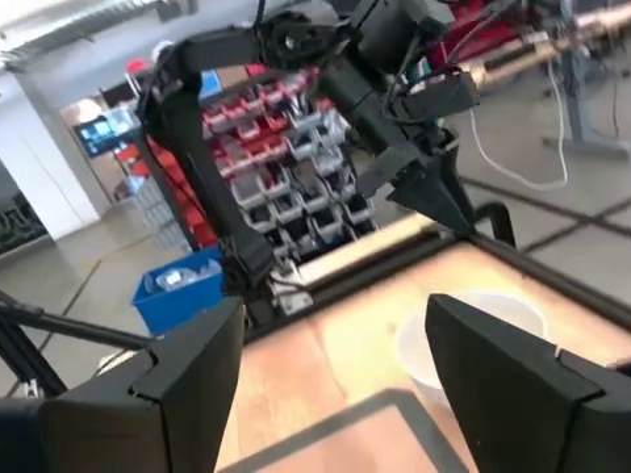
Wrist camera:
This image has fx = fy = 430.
What's the distance to the point at 192,178 from the camera position?
Options: 59.9 cm | 36.6 cm | 22.4 cm
59.9 cm
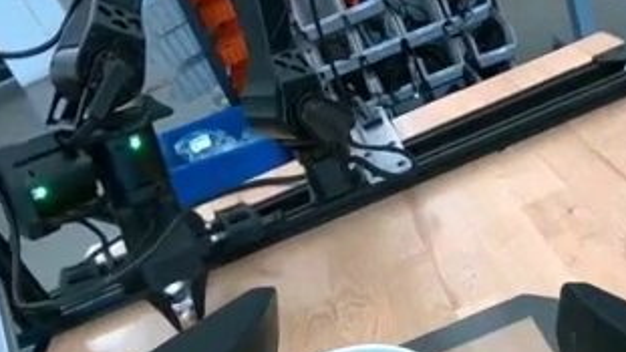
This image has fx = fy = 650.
What's the distance to the point at 429,91 from the camera position?
Options: 118.4 cm | 234.5 cm
234.5 cm
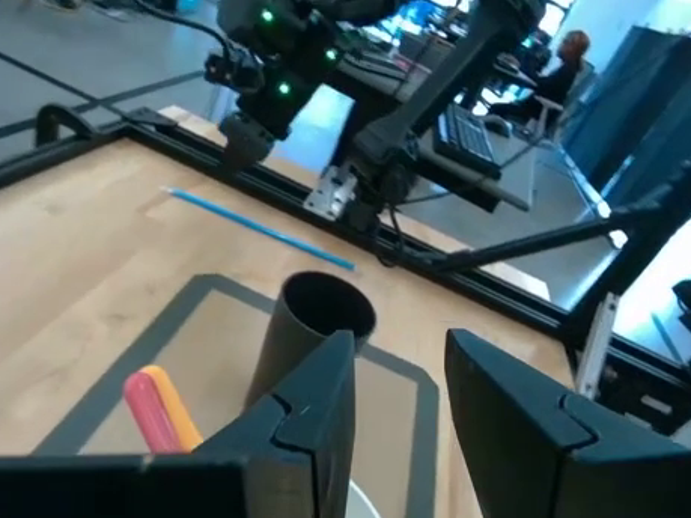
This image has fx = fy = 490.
What's the distance to the point at 625,118 from the camera position?
Options: 456.4 cm | 154.8 cm | 222.0 cm | 318.3 cm
456.4 cm
